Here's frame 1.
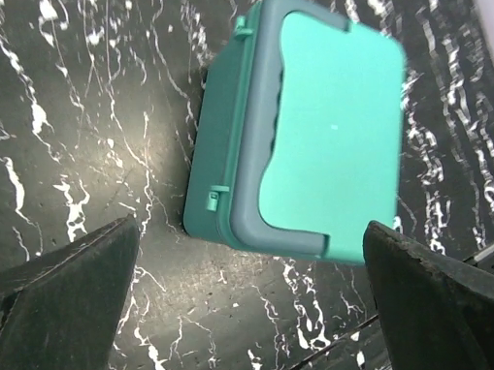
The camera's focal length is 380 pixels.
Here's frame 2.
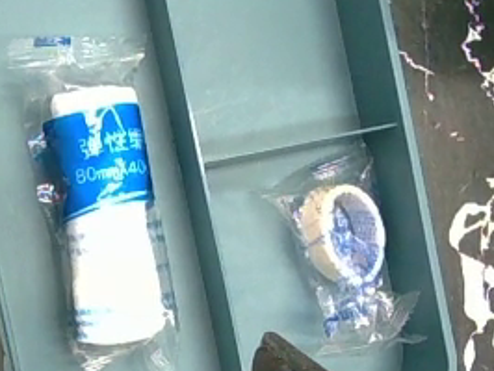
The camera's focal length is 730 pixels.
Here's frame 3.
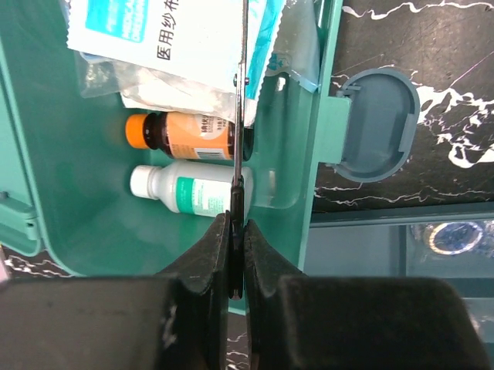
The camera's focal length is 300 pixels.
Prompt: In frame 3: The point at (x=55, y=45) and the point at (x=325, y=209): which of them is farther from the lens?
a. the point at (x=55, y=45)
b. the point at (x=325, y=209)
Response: b

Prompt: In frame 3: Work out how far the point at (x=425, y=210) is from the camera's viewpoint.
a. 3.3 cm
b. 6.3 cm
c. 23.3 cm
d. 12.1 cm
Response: c

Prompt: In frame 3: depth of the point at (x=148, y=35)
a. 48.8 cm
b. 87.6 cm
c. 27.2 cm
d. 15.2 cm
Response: d

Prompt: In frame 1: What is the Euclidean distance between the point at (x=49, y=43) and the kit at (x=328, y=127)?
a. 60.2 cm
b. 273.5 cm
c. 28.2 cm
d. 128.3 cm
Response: c

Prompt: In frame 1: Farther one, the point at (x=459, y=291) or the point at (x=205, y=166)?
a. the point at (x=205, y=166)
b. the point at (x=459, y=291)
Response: a

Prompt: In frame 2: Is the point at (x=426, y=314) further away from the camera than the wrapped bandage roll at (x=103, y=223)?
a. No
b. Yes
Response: b

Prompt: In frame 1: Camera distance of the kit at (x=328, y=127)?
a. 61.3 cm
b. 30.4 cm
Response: b

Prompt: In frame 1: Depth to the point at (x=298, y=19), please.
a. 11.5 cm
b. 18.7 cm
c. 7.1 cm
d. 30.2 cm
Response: d

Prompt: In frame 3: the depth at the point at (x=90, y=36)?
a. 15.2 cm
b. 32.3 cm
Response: a

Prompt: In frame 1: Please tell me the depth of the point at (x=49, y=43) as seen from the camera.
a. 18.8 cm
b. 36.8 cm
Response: b

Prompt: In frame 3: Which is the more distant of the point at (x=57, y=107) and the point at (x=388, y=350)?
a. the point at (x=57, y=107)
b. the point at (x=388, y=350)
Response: a

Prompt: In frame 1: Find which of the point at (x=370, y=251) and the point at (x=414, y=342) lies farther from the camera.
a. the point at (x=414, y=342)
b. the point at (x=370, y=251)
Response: b

